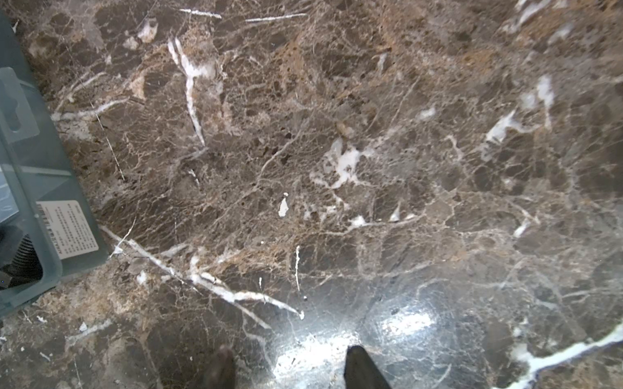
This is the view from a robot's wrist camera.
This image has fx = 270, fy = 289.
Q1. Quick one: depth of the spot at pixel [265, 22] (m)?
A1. 0.181 m

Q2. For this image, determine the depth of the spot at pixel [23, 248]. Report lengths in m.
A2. 0.174 m

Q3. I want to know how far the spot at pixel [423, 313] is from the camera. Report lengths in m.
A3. 0.174 m

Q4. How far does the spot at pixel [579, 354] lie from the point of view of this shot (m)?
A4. 0.169 m

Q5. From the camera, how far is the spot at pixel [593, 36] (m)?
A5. 0.169 m

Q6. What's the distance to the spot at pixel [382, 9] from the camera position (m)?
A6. 0.176 m

